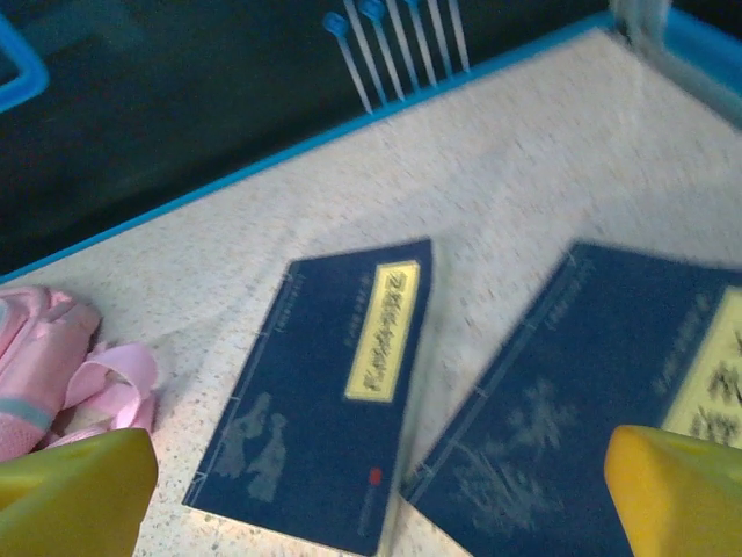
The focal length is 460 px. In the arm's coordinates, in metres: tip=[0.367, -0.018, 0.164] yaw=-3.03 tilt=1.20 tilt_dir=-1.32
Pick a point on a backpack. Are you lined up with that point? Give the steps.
Backpack: at (37, 366)
Where the gripper would land if lowered straight down: below the image
Gap right in the image ≈ -0.285 m
Gap up in the image ≈ 0.129 m
Image right, in the arm's axes = (cos(yaw), sin(yaw)) = (cos(-3.03), sin(-3.03)) = (-0.994, -0.111)
Image up, in the arm's axes = (-sin(yaw), cos(yaw)) = (0.111, -0.994)
Move = gap right × image right + gap up × image up = -0.285 × (-0.994, -0.111) + 0.129 × (0.111, -0.994) = (0.298, -0.097) m
New position = tip + move = (0.367, -0.018) + (0.298, -0.097) = (0.665, -0.115) m
Length of the move = √(0.298² + (-0.097)²) = 0.313 m
Lined up (within 0.02 m)? 0.313 ≥ 0.02, so no
